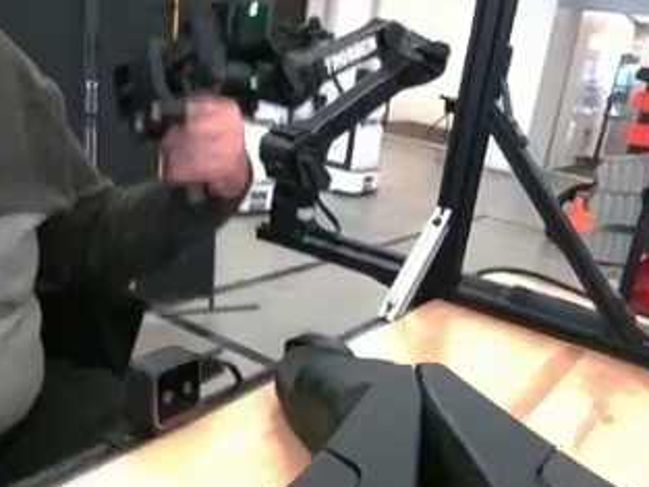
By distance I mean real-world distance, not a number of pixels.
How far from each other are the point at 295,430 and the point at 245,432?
0.120 feet

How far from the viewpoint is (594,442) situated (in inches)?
20.96

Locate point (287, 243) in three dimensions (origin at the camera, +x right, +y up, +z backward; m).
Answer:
(-0.050, -0.001, -0.908)

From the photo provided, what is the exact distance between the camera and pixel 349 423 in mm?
79

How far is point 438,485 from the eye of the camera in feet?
0.270

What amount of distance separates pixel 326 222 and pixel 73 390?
38.7 centimetres

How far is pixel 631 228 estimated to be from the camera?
8.235ft

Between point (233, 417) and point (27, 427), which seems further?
point (27, 427)

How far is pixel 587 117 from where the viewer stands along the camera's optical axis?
4.598 meters

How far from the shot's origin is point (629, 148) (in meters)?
2.636

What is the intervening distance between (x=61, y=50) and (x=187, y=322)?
106.4 centimetres

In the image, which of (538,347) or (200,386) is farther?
(538,347)

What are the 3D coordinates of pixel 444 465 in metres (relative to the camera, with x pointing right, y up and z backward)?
(0.015, -0.027, -0.080)

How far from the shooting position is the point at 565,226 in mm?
715

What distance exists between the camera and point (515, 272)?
86.7cm

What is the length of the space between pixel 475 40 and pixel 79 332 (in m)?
0.613

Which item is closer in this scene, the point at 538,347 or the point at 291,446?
the point at 291,446

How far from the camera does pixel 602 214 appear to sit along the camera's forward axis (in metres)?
2.643

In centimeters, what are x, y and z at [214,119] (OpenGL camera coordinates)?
(-9.3, 10.5, -57.7)

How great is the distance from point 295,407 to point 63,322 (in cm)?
51.2

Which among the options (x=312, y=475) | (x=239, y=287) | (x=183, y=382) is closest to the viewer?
(x=312, y=475)

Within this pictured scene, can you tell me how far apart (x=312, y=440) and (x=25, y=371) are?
1.169 feet

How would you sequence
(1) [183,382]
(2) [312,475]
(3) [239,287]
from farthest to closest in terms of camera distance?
1. (3) [239,287]
2. (1) [183,382]
3. (2) [312,475]
